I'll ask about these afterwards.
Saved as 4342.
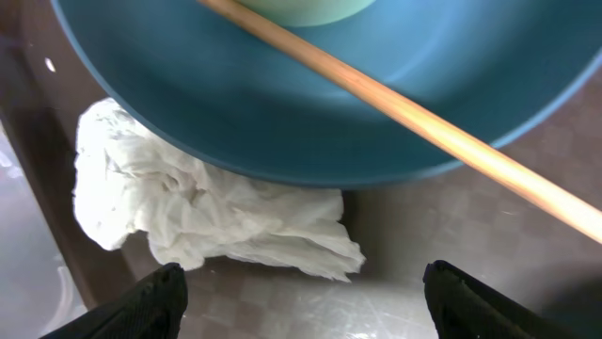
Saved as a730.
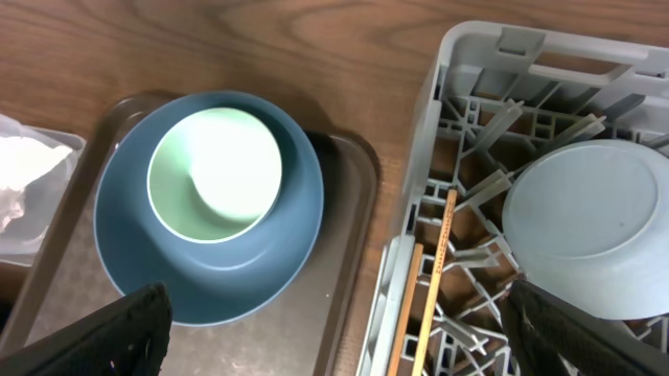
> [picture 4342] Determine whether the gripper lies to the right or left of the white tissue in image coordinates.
Right.
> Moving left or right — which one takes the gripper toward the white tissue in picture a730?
Left.
